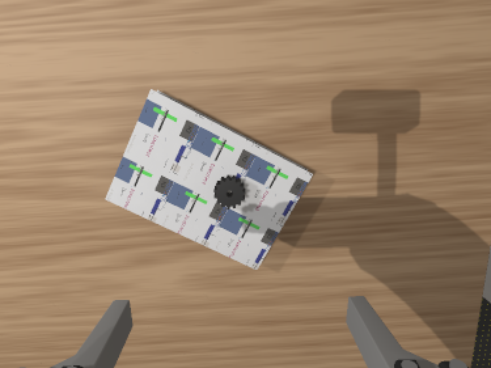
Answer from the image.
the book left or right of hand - Left.
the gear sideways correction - Left 0.9 cm.
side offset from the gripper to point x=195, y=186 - Left 4.4 cm.
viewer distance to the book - 34.3 cm.
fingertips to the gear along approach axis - 19.7 cm.
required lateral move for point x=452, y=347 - Right.
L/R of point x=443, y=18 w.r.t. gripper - Right.
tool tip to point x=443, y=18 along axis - 24.3 cm.
